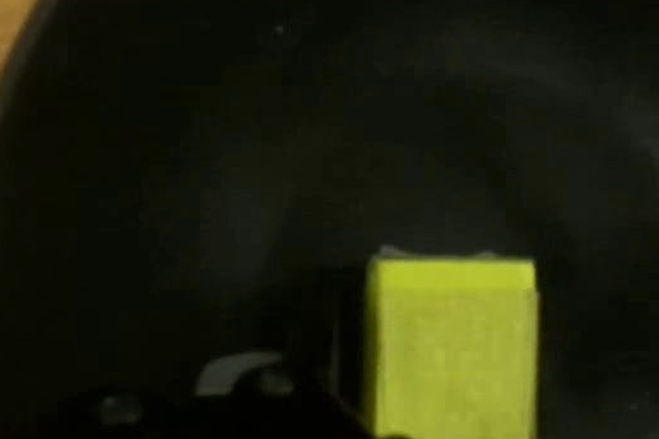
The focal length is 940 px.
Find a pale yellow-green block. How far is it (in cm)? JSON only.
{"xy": [450, 319], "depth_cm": 15.1}
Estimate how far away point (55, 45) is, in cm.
11.6
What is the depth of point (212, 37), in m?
0.15
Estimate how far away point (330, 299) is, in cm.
17.5
